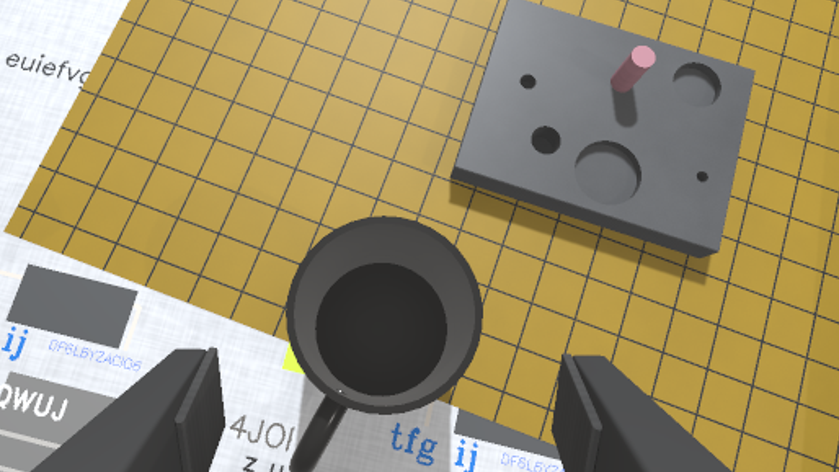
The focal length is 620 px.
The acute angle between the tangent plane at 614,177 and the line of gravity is 90°.
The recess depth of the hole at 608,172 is 0.006 m.
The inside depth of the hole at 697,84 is 0.007 m.
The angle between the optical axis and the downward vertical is 13°.
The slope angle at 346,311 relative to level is 0°.
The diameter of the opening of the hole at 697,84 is 0.027 m.
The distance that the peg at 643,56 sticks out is 0.029 m.
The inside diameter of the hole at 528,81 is 0.009 m.
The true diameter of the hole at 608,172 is 0.036 m.
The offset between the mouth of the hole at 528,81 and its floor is 0.008 m.
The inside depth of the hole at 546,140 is 0.016 m.
